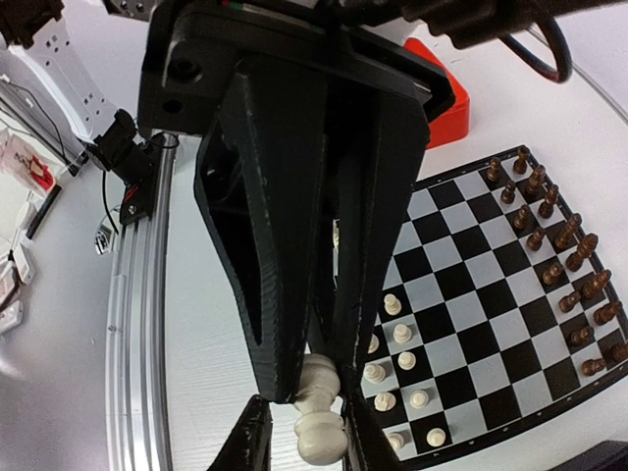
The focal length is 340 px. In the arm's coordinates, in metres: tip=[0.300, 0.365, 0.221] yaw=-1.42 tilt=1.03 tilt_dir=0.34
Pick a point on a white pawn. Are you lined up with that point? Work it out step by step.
White pawn: pixel (324, 444)
Where the gripper would land if it went straight down: (305, 407)
Error right in the picture ≈ 0.012 m
Error up in the picture ≈ -0.009 m
Picture right, in the arm's axes = (cos(yaw), sin(yaw)) = (cos(-1.42), sin(-1.42)) = (0.150, -0.989)
Picture up, in the arm's axes = (-sin(yaw), cos(yaw)) = (0.989, 0.150)
Move = error right × picture right + error up × picture up = 0.012 × (0.150, -0.989) + (-0.009) × (0.989, 0.150) = (-0.007, -0.013) m
New position = tip + move = (0.300, 0.365) + (-0.007, -0.013) = (0.293, 0.352) m
Distance to move = √((-0.007)² + (-0.013)²) = 0.015 m
Lined up (within 0.02 m)? 0.015 < 0.02, so yes
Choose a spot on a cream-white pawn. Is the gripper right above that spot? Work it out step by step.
Cream-white pawn: pixel (391, 303)
Where the gripper would land if it went straight down: (305, 407)
Error right in the picture ≈ 0.020 m
Error up in the picture ≈ 0.098 m
Picture right, in the arm's axes = (cos(yaw), sin(yaw)) = (cos(-1.42), sin(-1.42)) = (0.150, -0.989)
Picture up, in the arm's axes = (-sin(yaw), cos(yaw)) = (0.989, 0.150)
Move = error right × picture right + error up × picture up = 0.020 × (0.150, -0.989) + 0.098 × (0.989, 0.150) = (0.100, -0.005) m
New position = tip + move = (0.300, 0.365) + (0.100, -0.005) = (0.400, 0.360) m
Distance to move = √(0.100² + (-0.005)²) = 0.100 m
Lined up (within 0.02 m)? 0.100 ≥ 0.02, so no
